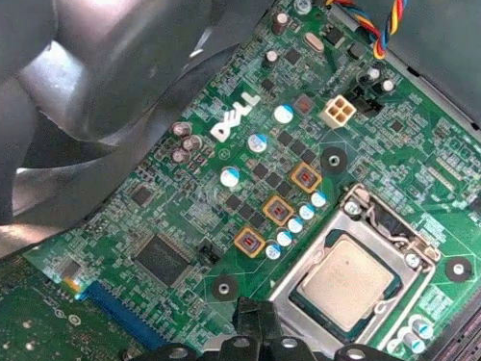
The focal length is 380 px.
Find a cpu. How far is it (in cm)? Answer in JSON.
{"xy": [345, 276], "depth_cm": 16.4}
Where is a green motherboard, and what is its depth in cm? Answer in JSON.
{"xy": [168, 217], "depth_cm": 17.0}
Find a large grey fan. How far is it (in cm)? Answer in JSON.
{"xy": [72, 71], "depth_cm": 5.6}
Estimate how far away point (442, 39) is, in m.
0.147
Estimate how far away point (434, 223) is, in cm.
17.1
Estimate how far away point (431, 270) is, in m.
0.167
